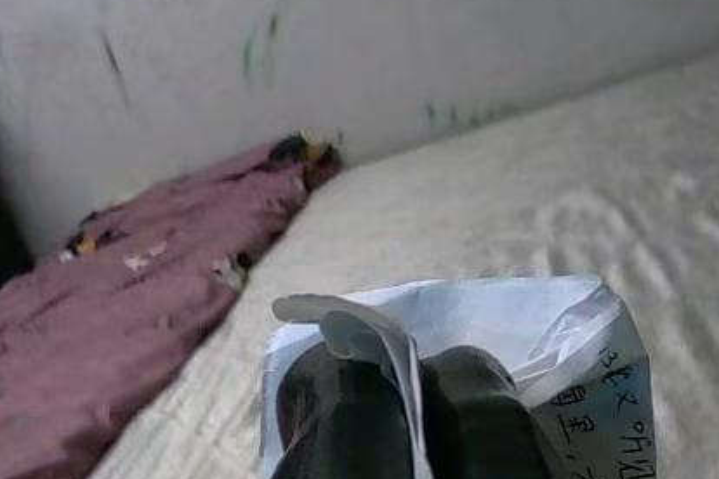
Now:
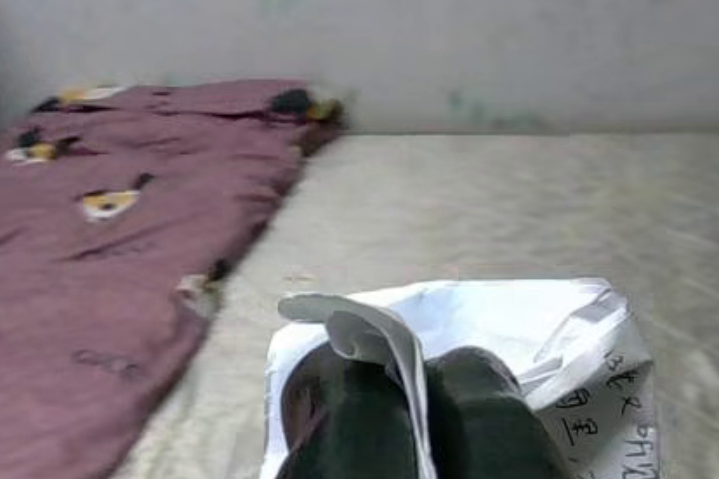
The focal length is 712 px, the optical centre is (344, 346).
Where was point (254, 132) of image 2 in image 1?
[259, 179]
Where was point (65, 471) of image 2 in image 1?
[123, 384]
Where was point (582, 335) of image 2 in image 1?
moved
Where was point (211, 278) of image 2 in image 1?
[237, 263]
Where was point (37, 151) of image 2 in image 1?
[82, 249]
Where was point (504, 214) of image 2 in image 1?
[485, 162]
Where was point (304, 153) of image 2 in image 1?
[306, 186]
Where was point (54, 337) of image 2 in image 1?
[108, 328]
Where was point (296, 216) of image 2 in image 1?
[306, 219]
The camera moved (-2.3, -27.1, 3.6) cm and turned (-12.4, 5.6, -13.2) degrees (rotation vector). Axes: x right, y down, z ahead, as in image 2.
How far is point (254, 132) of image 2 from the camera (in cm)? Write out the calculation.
In image 1: (259, 179)
Lens distortion: small
With the camera's turn undone = (259, 179) rotated by (12.4, -5.6, 13.2) degrees = (241, -23)
Disparity in y = -23 - 132 = -155 px
Pixels from centre = -23 - 346 = -369 px
Depth = (focal length * move down - pixels from centre * move ahead) / disparity = (712 * (-27.1) - (-369) * 3.6) / (-155) = (-19295.2 - (-1328.4)) / (-155) = -17966.8 / (-155) = 115.9 cm
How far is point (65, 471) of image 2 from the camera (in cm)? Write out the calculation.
In image 1: (123, 384)
Lens distortion: small
With the camera's turn undone = (123, 384) rotated by (12.4, -5.6, 13.2) degrees = (54, 165)
Disparity in y = 165 - 471 = -306 px
Pixels from centre = 165 - 346 = -181 px
Depth = (focal length * move down - pixels from centre * move ahead) / disparity = (712 * (-27.1) - (-181) * 3.6) / (-306) = (-19295.2 - (-651.6)) / (-306) = -18643.6 / (-306) = 60.9 cm
